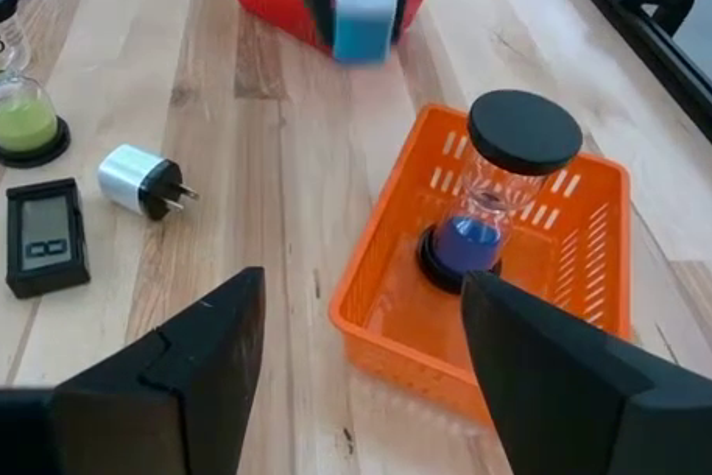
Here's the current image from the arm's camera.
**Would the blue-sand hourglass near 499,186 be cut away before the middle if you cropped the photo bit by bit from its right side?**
yes

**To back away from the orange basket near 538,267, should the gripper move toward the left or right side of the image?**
left

